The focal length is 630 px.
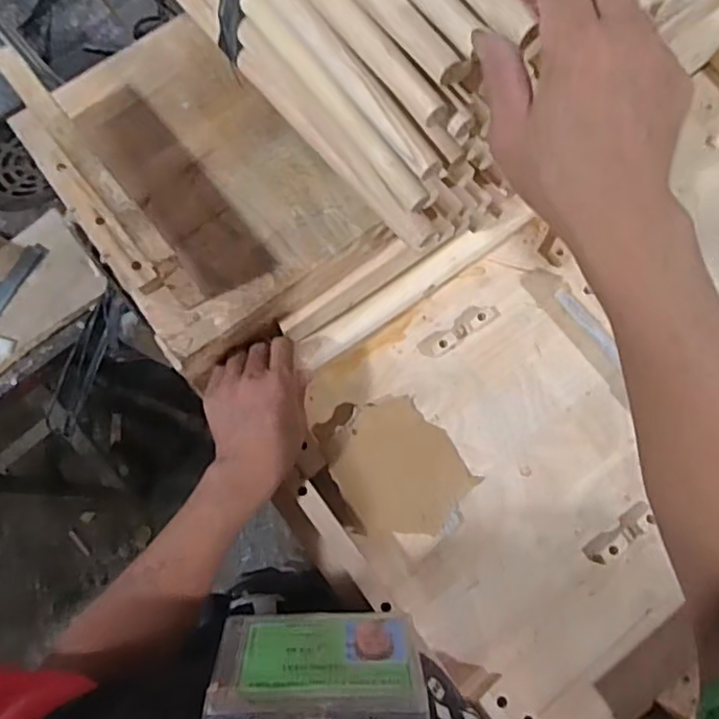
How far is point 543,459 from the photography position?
2.239 ft

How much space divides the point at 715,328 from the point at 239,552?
51.99 inches

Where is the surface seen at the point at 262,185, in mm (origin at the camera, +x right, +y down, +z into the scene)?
(-91, -164, 591)

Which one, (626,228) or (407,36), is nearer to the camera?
(626,228)

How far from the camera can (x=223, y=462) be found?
22.15 inches

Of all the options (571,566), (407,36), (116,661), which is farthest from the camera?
(571,566)

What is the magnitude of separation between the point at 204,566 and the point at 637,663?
434 mm

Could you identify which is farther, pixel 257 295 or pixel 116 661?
pixel 257 295

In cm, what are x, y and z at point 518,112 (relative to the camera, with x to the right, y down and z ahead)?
(8.4, -13.1, 33.4)

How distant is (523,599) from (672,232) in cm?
44.9

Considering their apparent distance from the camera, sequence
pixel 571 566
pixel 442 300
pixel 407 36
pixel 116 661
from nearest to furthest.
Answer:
pixel 407 36
pixel 116 661
pixel 571 566
pixel 442 300

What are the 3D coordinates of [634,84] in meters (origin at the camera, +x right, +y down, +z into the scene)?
(0.132, -0.132, 0.303)

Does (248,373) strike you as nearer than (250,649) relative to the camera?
No

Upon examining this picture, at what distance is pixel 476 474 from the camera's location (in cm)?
67.7

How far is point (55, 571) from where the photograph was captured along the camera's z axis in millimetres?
1497

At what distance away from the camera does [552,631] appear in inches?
24.89

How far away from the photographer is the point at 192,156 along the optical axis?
59.5cm

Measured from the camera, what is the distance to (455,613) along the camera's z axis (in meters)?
0.64

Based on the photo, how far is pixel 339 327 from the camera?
0.67 metres

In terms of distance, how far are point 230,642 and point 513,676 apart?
0.40 metres

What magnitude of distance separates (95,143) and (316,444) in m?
0.36

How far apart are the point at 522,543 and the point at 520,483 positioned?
61 millimetres

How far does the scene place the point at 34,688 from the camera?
37.5 centimetres
